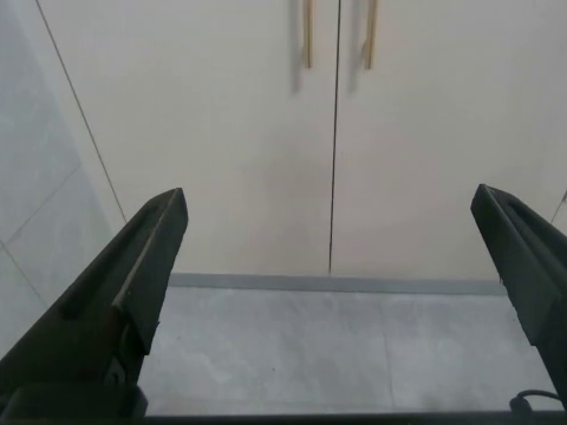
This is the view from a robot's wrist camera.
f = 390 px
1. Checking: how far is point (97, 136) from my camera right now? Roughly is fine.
65 cm
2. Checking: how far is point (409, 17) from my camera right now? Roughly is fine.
50 cm
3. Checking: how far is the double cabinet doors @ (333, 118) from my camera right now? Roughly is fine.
60 cm
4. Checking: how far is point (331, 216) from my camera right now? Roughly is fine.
73 cm
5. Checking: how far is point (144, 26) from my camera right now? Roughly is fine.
53 cm
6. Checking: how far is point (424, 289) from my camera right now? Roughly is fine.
92 cm
